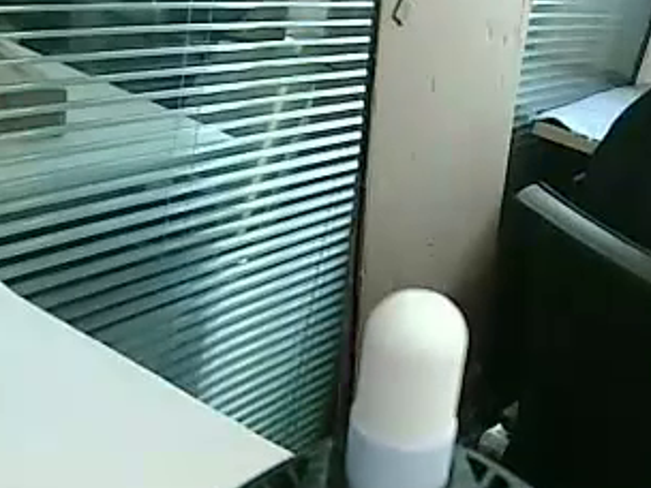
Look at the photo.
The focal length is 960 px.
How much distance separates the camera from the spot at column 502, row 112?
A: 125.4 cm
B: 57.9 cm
A
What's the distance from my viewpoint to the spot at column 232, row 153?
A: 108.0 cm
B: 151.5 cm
A
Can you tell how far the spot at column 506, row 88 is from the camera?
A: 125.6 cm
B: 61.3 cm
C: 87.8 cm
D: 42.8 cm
A
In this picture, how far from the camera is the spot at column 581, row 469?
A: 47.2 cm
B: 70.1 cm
B
